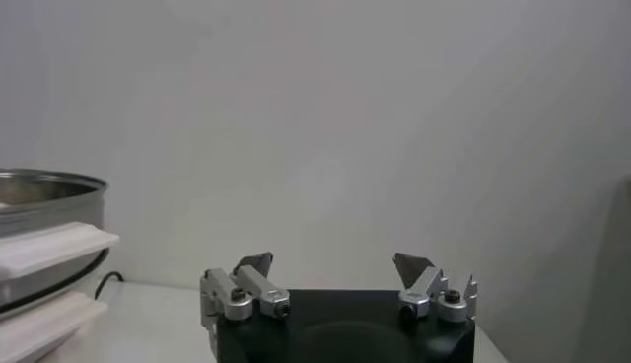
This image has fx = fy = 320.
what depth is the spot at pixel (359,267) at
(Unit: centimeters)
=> about 56 cm
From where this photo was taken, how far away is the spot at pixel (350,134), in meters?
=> about 0.53 m
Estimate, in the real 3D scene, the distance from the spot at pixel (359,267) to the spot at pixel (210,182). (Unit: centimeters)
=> about 30 cm
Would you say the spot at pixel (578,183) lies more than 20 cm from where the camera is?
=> yes
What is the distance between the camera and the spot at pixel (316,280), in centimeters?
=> about 57 cm
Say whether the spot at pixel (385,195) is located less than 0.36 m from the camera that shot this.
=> no
